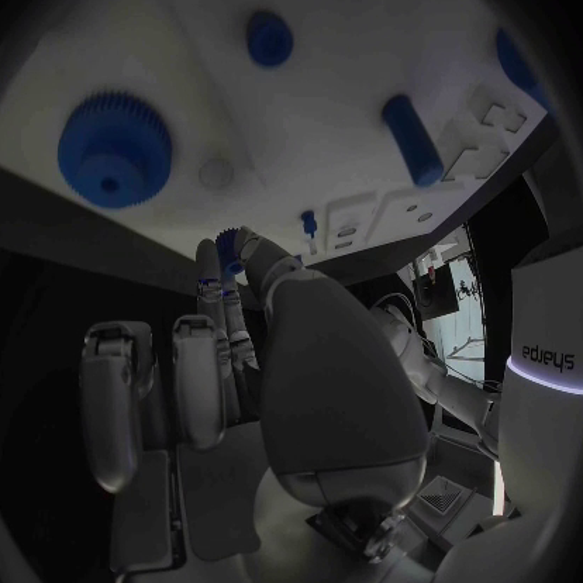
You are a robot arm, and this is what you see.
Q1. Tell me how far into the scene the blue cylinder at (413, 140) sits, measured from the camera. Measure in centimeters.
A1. 7 cm.

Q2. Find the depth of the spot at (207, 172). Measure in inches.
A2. 4 in.

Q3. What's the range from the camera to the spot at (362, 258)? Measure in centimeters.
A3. 40 cm.

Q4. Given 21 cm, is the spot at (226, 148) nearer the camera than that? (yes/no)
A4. Yes.

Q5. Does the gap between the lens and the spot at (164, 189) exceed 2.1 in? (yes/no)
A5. Yes.

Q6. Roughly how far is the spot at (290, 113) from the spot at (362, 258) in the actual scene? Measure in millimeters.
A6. 362 mm.

